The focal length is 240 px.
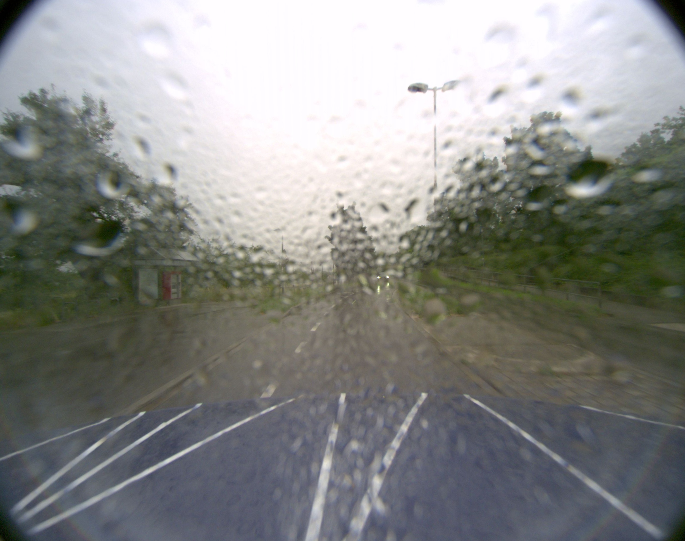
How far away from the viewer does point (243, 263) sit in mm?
24506

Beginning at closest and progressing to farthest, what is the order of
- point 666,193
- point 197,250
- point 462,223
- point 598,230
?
point 666,193 → point 598,230 → point 197,250 → point 462,223

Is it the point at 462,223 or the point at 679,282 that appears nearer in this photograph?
the point at 679,282

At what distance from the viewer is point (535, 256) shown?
17.6m

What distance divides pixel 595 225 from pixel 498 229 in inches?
801

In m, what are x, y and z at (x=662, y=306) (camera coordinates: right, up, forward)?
(10.62, -1.12, 8.01)

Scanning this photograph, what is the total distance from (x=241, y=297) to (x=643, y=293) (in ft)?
70.1

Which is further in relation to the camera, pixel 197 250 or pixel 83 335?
pixel 197 250

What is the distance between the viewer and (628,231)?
11.3 meters

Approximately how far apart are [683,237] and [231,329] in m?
17.0

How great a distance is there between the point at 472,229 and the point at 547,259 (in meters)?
11.5

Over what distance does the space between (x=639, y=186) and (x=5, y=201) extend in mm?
29327

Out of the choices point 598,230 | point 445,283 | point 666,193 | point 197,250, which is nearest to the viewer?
point 666,193

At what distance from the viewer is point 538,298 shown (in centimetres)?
1053

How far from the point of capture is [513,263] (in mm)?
18151

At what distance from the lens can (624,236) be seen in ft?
37.6

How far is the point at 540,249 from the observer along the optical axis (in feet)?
58.8

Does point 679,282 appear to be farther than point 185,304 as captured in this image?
No

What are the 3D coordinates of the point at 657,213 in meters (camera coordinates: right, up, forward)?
(12.95, 2.44, 9.91)

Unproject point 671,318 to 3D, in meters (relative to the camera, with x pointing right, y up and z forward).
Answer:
(10.32, -1.41, 7.59)

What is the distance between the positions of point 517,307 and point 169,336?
14.1 meters

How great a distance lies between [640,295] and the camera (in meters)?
9.03

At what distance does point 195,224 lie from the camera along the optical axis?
1646 cm
